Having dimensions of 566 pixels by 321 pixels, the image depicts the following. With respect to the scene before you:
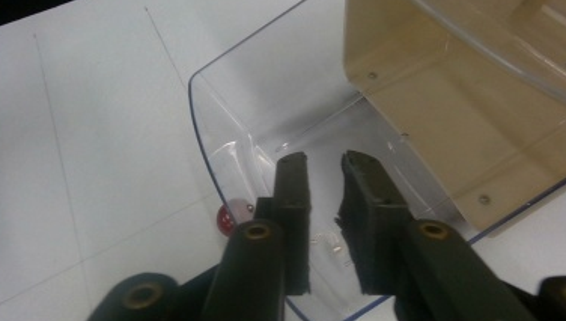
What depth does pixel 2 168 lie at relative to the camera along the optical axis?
8.74 inches

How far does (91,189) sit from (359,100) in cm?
17.7

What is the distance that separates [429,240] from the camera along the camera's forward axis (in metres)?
0.07

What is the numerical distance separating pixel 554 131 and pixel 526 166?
0.091ft

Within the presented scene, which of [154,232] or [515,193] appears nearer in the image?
[515,193]

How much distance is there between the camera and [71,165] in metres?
0.22

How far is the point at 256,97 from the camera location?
0.21m

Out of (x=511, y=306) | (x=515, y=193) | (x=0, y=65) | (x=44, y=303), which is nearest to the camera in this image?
(x=511, y=306)

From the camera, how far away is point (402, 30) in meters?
0.20

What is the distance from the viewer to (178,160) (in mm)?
209

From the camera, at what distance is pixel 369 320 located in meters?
0.15

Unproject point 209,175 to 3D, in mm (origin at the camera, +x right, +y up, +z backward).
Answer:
(-44, -9, -201)

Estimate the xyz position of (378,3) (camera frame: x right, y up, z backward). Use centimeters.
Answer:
(5.1, 8.3, -17.0)

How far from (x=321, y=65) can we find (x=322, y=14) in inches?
1.35

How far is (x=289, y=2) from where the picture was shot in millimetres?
271

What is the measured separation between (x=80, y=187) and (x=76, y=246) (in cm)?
3.8

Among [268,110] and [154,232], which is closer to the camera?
[154,232]
